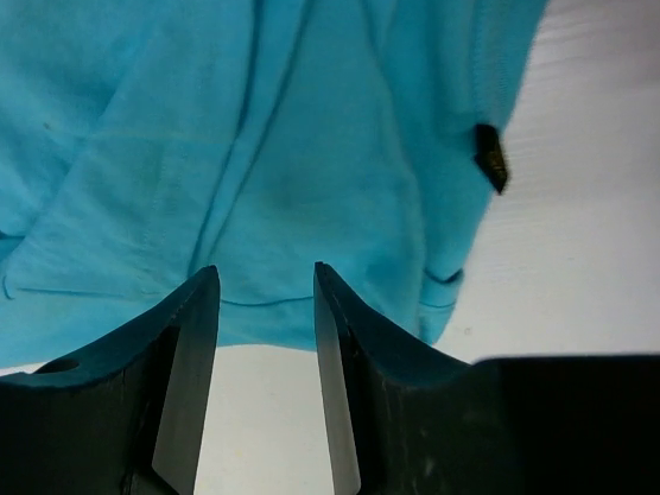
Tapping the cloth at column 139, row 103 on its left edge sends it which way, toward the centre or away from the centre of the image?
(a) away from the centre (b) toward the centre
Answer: (b) toward the centre
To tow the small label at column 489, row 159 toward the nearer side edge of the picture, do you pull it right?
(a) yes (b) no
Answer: (a) yes
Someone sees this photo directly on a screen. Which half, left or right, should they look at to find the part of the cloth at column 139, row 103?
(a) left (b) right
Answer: (a) left
